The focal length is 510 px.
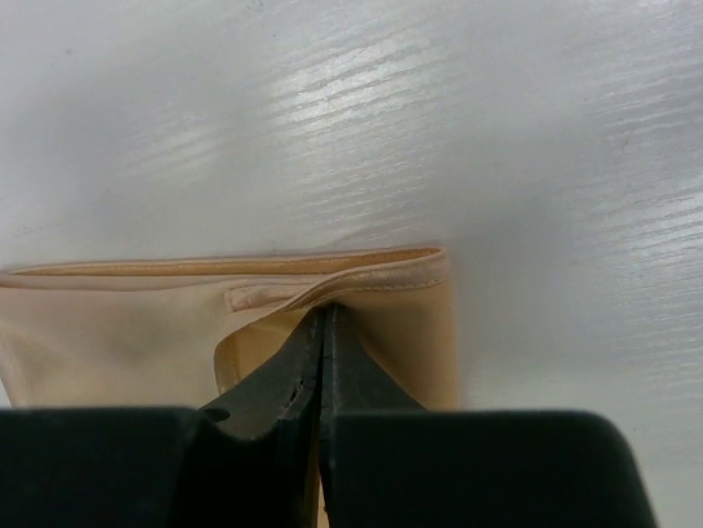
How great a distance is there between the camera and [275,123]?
13.7cm

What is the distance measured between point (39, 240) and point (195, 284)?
0.066 meters

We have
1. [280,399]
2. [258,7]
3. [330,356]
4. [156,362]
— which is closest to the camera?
[280,399]

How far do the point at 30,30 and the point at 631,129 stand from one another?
0.166 meters

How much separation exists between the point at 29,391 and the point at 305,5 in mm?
182

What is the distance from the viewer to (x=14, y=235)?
17.9 centimetres

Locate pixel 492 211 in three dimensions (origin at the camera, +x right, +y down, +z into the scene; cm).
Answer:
(3.6, -1.3, 13.0)

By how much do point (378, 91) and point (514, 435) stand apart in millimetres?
108

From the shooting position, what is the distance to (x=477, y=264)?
0.136 meters

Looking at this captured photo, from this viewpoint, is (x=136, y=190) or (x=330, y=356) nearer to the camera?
(x=330, y=356)

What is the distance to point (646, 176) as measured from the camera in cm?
11.7

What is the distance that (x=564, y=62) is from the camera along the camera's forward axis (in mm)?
113

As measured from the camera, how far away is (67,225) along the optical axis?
171mm

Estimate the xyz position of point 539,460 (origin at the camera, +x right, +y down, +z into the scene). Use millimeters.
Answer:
(12, 12, 32)

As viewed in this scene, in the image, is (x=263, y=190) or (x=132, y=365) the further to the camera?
(x=132, y=365)

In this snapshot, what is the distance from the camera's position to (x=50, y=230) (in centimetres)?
17.4

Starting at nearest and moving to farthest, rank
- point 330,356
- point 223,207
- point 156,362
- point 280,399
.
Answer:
point 280,399, point 330,356, point 223,207, point 156,362

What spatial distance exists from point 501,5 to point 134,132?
0.107m

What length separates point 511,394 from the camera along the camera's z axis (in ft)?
0.486

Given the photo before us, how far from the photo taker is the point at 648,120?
11.3 centimetres

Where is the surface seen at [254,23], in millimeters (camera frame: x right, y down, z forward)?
(-25, -61, 129)

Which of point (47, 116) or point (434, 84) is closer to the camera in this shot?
point (434, 84)

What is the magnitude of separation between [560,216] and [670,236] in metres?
0.025
